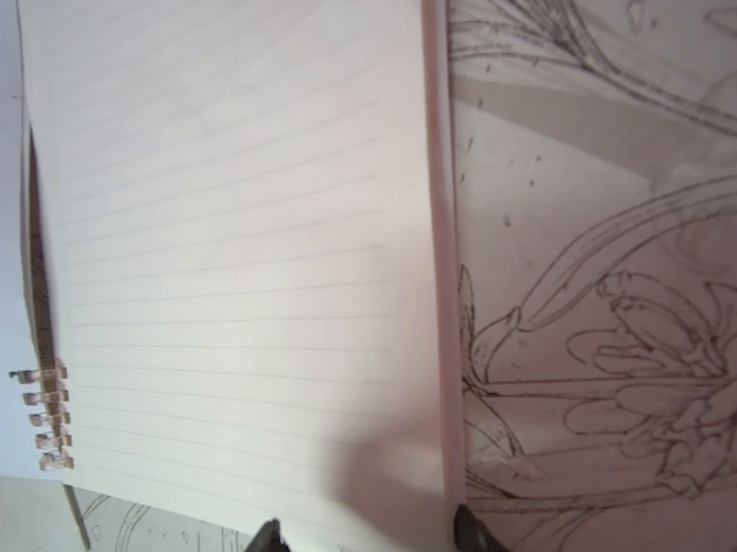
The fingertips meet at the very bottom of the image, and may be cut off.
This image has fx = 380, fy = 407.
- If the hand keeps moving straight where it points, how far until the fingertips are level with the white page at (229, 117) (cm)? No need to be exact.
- Still 6 cm.
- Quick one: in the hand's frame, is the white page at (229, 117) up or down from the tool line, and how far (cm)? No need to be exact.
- Move 9 cm up.
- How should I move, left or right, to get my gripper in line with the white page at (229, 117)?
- My answer: left.
